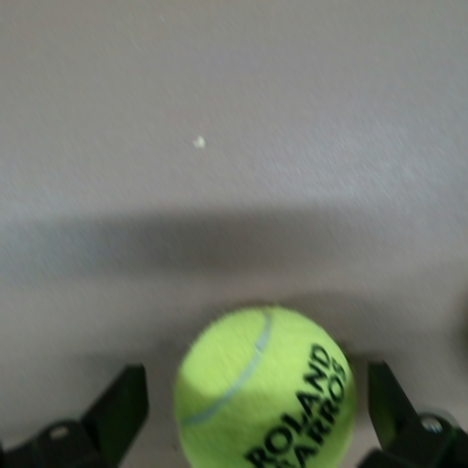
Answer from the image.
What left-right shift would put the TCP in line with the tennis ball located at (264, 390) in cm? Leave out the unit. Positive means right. +0.5
